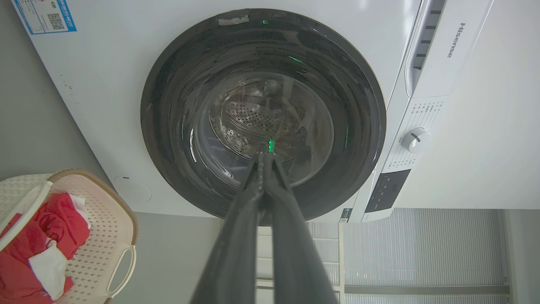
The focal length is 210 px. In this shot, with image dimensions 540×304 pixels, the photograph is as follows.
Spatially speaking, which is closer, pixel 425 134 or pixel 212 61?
pixel 212 61

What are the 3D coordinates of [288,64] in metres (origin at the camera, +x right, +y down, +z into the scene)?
(0.033, -0.147, 0.373)

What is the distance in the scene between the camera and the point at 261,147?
55.1 cm

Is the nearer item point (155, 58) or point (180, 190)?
point (155, 58)

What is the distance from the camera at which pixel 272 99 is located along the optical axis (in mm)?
469

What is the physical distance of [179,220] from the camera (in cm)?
100.6

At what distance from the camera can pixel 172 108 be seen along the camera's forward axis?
0.429 metres

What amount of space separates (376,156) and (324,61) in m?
0.239

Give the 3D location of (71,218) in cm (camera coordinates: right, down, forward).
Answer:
(-46.2, 17.0, 46.1)

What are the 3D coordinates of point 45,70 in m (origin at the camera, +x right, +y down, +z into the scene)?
(-0.511, -0.172, 0.441)

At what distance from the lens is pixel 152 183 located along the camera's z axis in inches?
23.39

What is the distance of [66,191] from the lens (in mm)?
447

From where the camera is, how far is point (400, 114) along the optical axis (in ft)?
1.499

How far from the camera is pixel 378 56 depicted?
375 millimetres

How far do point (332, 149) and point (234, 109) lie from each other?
24.6cm

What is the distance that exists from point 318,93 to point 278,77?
0.272 feet

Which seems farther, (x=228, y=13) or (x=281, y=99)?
(x=281, y=99)

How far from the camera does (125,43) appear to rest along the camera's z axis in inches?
15.37

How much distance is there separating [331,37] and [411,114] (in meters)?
0.273

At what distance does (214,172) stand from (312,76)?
333 mm

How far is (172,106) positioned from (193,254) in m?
1.026
